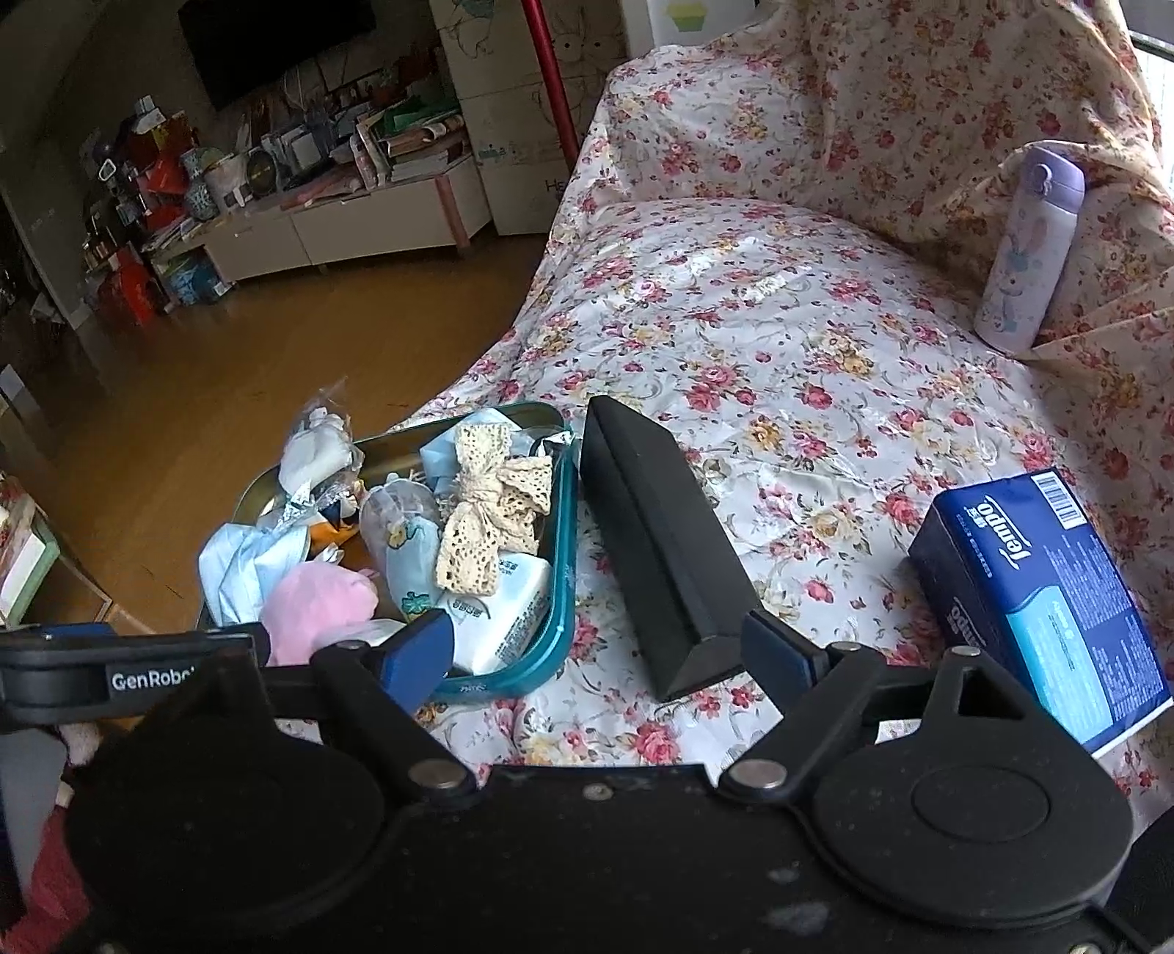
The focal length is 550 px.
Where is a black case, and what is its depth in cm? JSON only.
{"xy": [654, 536], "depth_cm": 24.2}
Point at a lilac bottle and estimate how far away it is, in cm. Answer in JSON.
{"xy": [1027, 249], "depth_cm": 30.8}
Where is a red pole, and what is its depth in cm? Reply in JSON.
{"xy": [549, 81], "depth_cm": 83.3}
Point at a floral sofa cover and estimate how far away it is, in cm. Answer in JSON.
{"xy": [808, 351], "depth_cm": 40.2}
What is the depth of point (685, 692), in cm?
24.6
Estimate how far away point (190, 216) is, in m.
1.892
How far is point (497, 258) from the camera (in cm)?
148.7
